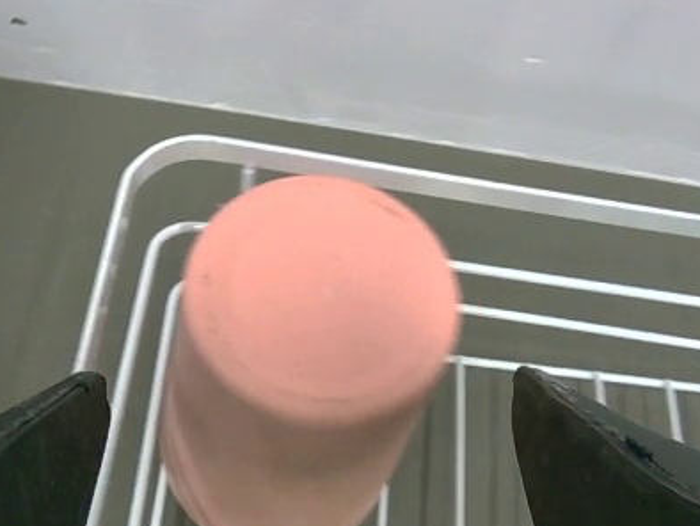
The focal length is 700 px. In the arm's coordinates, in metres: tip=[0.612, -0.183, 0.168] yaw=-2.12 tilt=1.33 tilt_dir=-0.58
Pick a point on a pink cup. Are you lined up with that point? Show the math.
Pink cup: at (318, 315)
Where the gripper would land if lowered straight down: (306, 387)
Gap right in the image ~ 0.002 m
Gap up in the image ~ 0.014 m
Image right, in the arm's axes = (cos(yaw), sin(yaw)) = (cos(-2.12), sin(-2.12)) = (-0.522, -0.853)
Image up, in the arm's axes = (-sin(yaw), cos(yaw)) = (0.853, -0.522)
Move = gap right * image right + gap up * image up = 0.002 * (-0.522, -0.853) + 0.014 * (0.853, -0.522) = (0.011, -0.009) m
Target = tip + move = (0.612, -0.183) + (0.011, -0.009) = (0.623, -0.192) m
Distance to move = sqrt(0.011**2 + (-0.009)**2) = 0.014 m
Lined up (within 0.02 m)? 0.014 < 0.02, so yes
